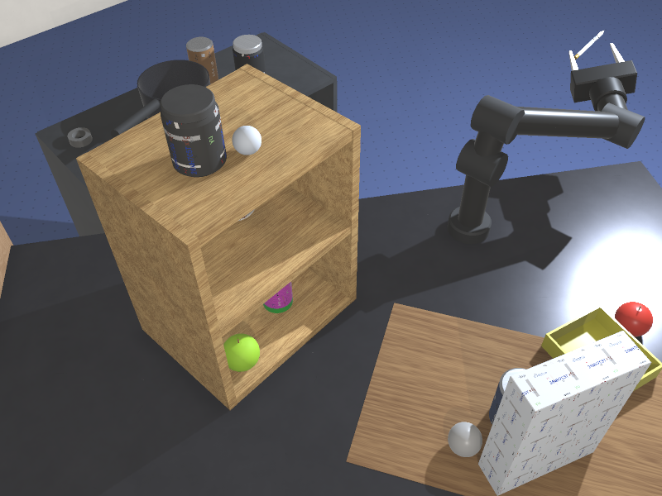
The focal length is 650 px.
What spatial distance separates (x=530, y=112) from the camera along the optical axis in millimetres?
1263

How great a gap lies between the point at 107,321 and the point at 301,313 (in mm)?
389

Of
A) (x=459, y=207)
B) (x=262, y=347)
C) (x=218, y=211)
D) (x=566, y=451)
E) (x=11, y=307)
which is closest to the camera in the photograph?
(x=218, y=211)

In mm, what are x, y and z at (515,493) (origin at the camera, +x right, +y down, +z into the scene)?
(300, 398, 1059)

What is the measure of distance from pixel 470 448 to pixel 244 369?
1.350 feet

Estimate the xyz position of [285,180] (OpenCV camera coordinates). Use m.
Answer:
(-0.066, -0.096, 0.933)

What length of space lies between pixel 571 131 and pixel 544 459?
0.65 meters

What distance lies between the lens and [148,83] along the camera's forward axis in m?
1.60

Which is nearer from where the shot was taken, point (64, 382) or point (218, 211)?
point (218, 211)

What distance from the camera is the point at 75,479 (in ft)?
3.56

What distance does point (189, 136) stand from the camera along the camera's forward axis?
872 millimetres

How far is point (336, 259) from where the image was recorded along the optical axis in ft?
4.13

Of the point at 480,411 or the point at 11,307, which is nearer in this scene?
the point at 480,411

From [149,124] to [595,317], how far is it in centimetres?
90.9

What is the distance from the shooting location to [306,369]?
1.22m

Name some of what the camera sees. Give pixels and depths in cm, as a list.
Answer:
- jar [193, 130]: 86.5 cm
- box [559, 410]: 88.3 cm
- ball [247, 140]: 93.3 cm

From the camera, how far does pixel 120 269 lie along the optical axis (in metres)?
1.14

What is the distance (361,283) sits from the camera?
4.456 feet
